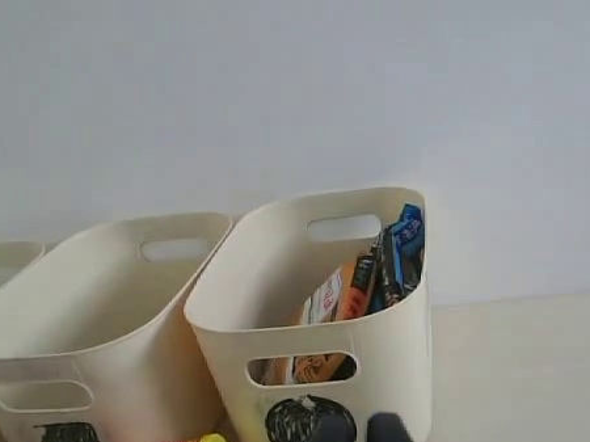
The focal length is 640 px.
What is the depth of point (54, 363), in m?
0.451
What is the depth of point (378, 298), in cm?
52.9
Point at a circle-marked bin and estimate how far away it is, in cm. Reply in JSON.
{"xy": [269, 265], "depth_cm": 64.3}
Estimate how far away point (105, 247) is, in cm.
67.9
